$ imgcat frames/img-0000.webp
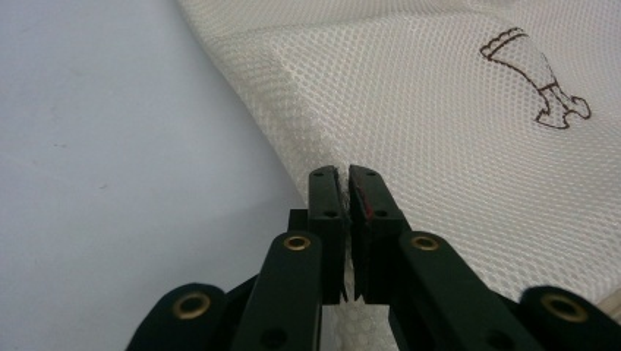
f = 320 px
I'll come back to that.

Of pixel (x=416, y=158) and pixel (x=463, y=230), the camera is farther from pixel (x=416, y=158).
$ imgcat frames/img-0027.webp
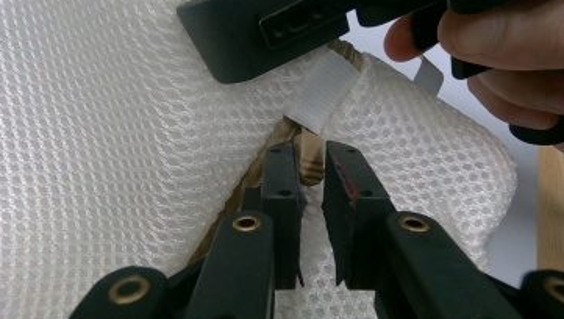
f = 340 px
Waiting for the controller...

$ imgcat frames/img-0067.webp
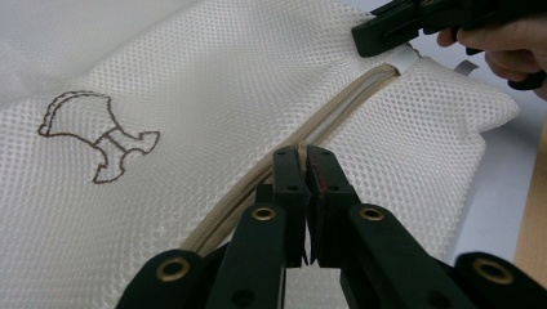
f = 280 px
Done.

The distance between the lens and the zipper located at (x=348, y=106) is 7.0 inches.
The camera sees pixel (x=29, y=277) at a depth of 5.5 inches.
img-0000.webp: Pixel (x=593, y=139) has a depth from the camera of 7.7 inches.
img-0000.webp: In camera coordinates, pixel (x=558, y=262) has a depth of 5.5 inches.
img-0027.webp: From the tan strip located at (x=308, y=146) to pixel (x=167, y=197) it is 2.4 inches.
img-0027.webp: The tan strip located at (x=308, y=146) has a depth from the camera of 5.3 inches.
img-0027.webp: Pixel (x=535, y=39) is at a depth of 3.9 inches.
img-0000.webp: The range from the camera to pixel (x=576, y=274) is 5.3 inches.
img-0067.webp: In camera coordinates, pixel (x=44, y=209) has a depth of 6.5 inches.
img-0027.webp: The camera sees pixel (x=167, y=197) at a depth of 5.5 inches.
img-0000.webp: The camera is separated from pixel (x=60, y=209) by 5.3 inches.
